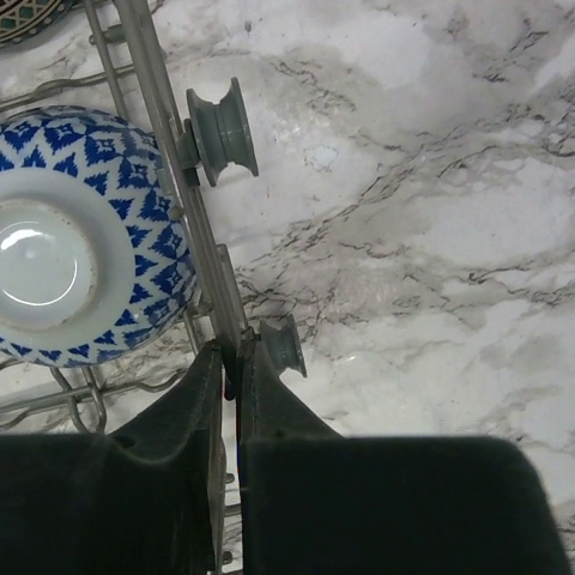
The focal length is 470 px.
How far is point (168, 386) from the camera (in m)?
0.249
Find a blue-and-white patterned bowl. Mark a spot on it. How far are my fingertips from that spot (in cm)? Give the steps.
Where the fingertips would meet: pixel (239, 352), depth ≈ 14.9 cm
Blue-and-white patterned bowl: pixel (60, 256), depth ≈ 15.9 cm
Forward = object depth − fingertip depth = 15.9 − 14.9 = 1.0 cm
Right of the fingertips ≈ -6.1 cm
Down from the fingertips ≈ -3.1 cm
Straight-line distance = √(forward² + right² + down²) = √(1.0² + (-6.1)² + (-3.1)²) = 6.9 cm
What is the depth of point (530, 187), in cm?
22.7
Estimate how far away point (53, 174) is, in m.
0.158
